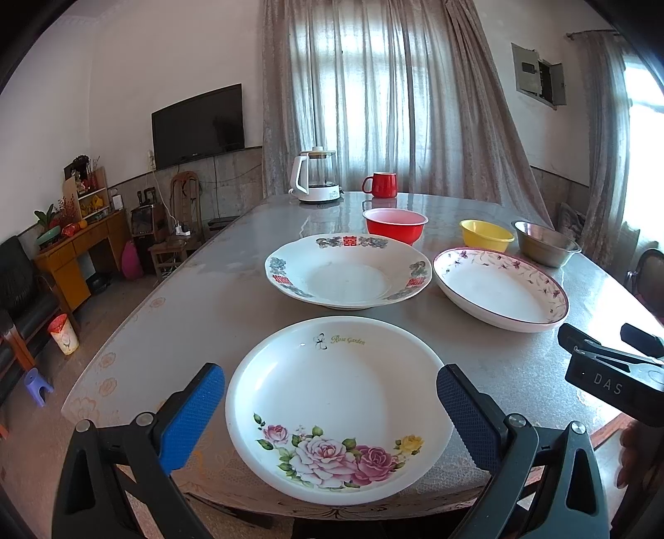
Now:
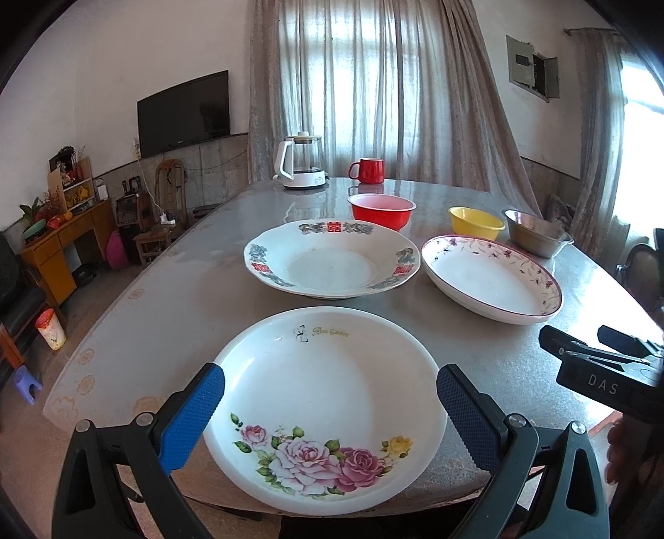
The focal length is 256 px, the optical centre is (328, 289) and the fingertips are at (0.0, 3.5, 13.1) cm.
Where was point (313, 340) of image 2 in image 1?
[332, 347]
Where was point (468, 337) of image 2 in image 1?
[476, 345]
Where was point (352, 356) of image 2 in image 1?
[367, 362]
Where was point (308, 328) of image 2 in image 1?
[327, 337]
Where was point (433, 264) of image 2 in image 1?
[444, 276]
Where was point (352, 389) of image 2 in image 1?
[368, 393]
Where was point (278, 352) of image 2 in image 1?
[298, 358]
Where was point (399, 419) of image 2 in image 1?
[410, 420]
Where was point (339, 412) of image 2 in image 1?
[355, 413]
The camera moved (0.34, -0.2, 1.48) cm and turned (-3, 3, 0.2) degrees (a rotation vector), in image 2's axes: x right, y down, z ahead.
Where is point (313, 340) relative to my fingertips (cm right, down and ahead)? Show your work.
Same point in image 1: (332, 347)
Lens distortion: small
Corrected for the turn = (332, 347) rotated by (3, -3, -0.2) degrees = (319, 333)
Disparity in y = 333 - 340 = -7 px, too small to triangulate
Depth: about 19.3 cm
Right of the camera: about -1.1 cm
Down from the camera: about 4.0 cm
From the fingertips = (right, down, depth) - fingertips = (-1.1, 4.0, 19.3) - (0.0, 3.5, 13.1) = (-1.1, 0.5, 6.2) cm
Between the fingers? no
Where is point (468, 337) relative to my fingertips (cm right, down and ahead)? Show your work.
Same point in image 1: (476, 345)
Lens distortion: too large to triangulate
Depth: about 21.1 cm
Right of the camera: about 13.1 cm
Down from the camera: about 4.6 cm
From the fingertips = (right, down, depth) - fingertips = (13.1, 4.6, 21.1) - (0.0, 3.5, 13.1) = (13.1, 1.1, 8.0) cm
Between the fingers? no
